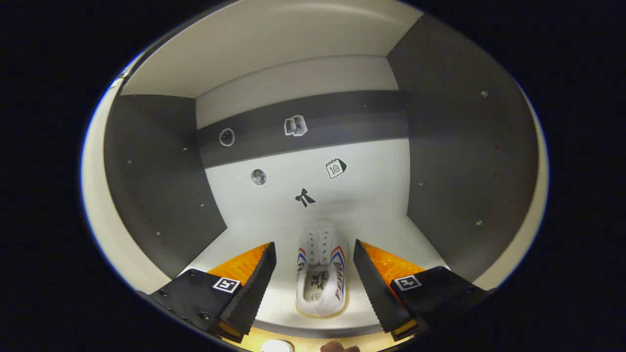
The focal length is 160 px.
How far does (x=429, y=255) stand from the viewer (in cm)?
17.3

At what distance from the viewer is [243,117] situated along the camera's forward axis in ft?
0.948

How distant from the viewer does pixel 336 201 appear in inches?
12.96

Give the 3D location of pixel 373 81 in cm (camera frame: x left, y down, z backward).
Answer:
(-12.3, -23.1, -24.6)

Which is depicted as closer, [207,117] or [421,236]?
[421,236]

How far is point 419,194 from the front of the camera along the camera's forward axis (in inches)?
9.93

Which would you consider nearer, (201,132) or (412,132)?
(412,132)

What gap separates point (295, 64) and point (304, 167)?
265mm

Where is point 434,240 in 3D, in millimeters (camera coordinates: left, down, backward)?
(-204, 119, -186)

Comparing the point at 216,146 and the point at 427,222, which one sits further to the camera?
the point at 216,146

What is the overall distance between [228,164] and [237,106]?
0.505ft

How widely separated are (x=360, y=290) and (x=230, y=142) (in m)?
0.397

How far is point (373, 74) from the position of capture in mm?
240

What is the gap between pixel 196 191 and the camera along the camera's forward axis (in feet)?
0.961

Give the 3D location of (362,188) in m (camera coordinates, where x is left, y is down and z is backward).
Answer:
(-0.102, 0.023, -0.316)

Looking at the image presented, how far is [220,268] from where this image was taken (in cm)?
8.2

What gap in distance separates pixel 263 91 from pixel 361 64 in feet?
0.730

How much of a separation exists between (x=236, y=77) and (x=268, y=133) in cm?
19.1

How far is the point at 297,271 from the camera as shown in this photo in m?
0.205

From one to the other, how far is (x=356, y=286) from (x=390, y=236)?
0.141m

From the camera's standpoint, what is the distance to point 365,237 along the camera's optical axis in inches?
10.92
